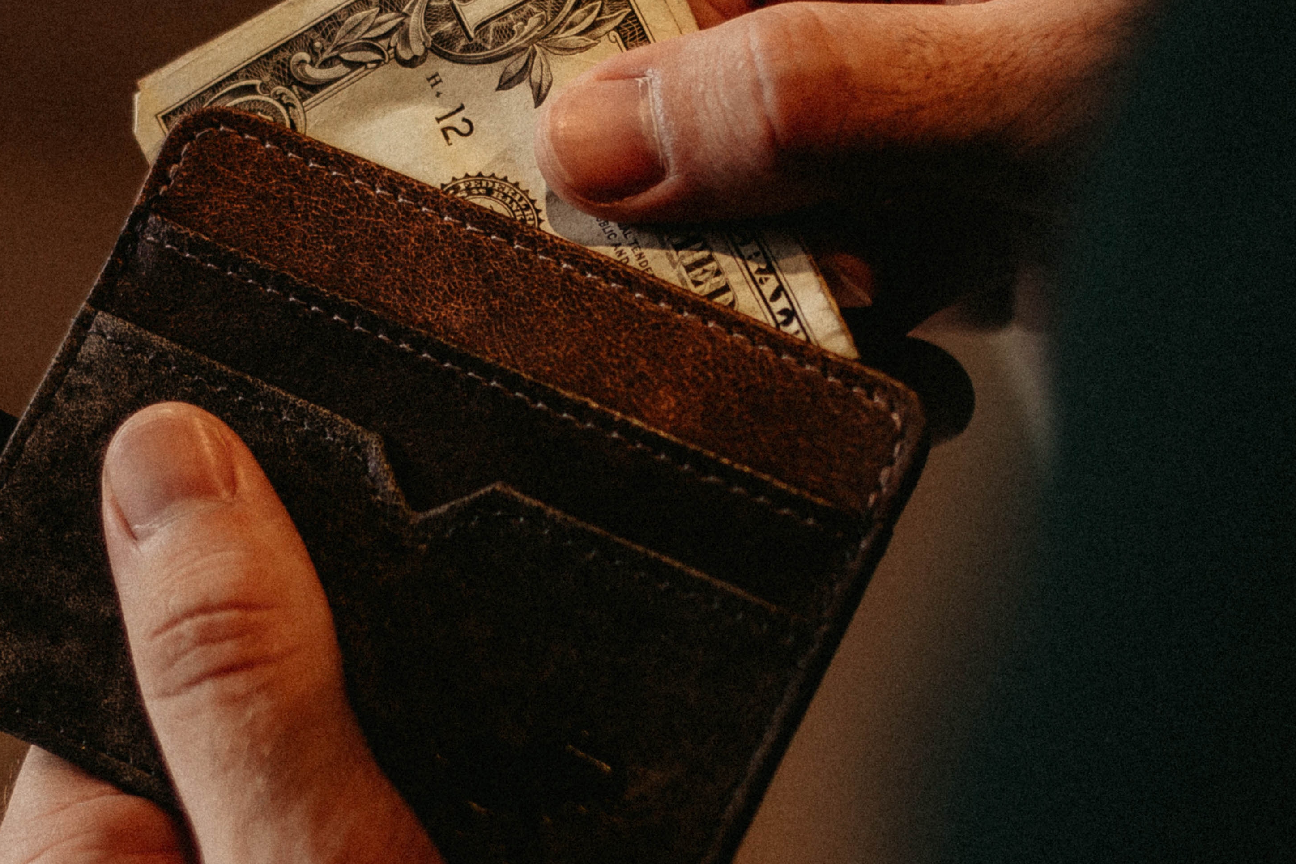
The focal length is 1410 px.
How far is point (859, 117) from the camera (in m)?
0.162
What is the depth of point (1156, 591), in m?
0.220
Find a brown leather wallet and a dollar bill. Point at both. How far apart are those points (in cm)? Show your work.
Brown leather wallet: at (459, 528), depth ≈ 15.1 cm
Dollar bill: at (489, 72), depth ≈ 17.5 cm
Gap in the image plane ≈ 5.7 cm
Depth gap = 17.5 - 15.1 = 2.4 cm
Straight-line distance = √(gap in the image plane² + depth gap²) = √(5.7² + 2.4²) = 6.2 cm
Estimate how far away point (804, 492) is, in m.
0.150
